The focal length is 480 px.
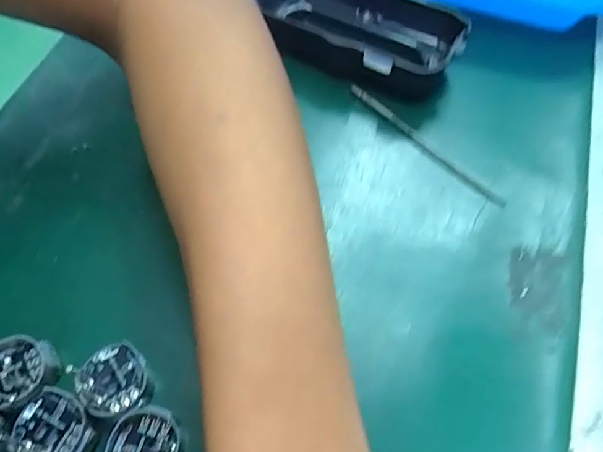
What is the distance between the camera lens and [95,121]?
252 mm

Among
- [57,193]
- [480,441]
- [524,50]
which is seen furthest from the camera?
[524,50]

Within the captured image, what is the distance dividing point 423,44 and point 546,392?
189 mm

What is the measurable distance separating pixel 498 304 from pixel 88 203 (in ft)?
0.62

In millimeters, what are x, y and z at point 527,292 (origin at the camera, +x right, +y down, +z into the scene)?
(93, 28, 206)

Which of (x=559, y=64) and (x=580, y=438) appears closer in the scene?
(x=580, y=438)

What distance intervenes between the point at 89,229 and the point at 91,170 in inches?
1.30

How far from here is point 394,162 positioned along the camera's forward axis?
243mm

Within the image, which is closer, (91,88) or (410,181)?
(410,181)

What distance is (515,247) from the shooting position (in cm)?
21.8

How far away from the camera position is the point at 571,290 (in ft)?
0.68

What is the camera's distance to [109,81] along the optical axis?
0.887 feet

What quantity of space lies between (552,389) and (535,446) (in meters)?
0.02

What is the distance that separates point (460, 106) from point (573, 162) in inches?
2.37

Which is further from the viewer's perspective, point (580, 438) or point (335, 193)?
point (335, 193)

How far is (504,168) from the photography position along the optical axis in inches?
9.49

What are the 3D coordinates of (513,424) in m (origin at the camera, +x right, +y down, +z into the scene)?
(0.077, 0.073, 0.179)

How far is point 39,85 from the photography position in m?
0.26

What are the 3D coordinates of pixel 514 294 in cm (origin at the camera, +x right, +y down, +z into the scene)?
(8.8, 2.8, 20.6)

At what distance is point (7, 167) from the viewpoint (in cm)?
22.9

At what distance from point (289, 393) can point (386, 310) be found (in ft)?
0.27

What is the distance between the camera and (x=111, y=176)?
23.3 centimetres

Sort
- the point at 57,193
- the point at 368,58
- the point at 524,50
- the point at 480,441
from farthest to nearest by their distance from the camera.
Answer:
the point at 524,50
the point at 368,58
the point at 57,193
the point at 480,441
